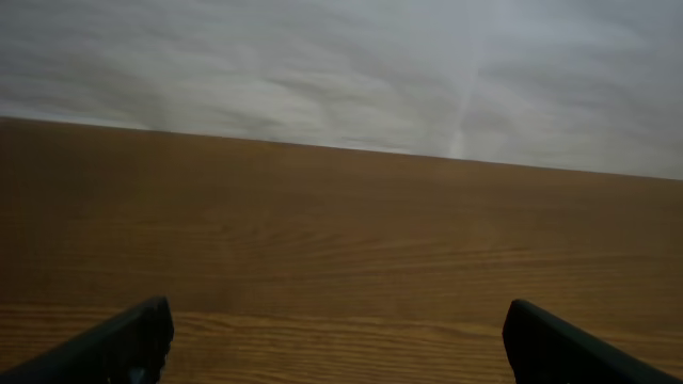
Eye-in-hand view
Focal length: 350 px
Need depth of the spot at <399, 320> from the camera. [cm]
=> 31.4 centimeters.
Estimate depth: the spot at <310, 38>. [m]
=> 0.545 meters.
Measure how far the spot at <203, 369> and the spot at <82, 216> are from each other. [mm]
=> 255 millimeters.
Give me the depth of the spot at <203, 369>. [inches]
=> 10.0 inches.
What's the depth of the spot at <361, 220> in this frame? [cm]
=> 44.4 centimeters.
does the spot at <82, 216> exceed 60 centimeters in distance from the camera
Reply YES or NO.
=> NO.
